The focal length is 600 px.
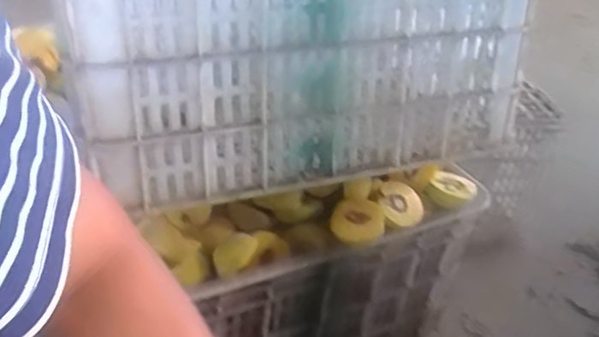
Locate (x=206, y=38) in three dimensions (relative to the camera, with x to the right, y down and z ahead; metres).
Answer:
(-0.085, -0.118, 0.545)

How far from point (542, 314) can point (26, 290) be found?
0.953 meters

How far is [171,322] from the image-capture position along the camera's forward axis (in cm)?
35.6

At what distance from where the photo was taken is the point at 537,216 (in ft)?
3.760

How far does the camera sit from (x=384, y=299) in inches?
32.80

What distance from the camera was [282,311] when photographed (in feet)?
2.325

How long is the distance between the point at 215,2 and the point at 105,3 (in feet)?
0.309

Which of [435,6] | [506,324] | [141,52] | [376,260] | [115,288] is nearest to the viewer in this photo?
[115,288]

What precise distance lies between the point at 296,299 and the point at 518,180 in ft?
1.943

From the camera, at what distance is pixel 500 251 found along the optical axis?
1.102m

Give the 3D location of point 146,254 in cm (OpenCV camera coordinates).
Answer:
(-9.3, 5.3, 36.6)

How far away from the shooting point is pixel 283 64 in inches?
23.35

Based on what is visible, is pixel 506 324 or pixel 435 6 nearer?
pixel 435 6

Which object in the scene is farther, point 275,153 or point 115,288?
point 275,153

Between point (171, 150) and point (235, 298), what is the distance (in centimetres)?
20.0

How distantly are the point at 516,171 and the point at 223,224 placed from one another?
0.637 metres

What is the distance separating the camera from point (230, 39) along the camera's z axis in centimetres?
55.5

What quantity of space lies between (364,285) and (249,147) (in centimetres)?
27.9

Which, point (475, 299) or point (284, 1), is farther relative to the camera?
point (475, 299)

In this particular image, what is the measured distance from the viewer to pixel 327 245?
0.694 meters

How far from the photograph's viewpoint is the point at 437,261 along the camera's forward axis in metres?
0.836

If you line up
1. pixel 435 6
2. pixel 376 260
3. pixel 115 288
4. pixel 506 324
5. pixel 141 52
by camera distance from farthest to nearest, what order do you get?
pixel 506 324
pixel 376 260
pixel 435 6
pixel 141 52
pixel 115 288

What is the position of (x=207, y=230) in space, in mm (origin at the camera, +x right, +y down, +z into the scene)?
(-105, 71, 686)
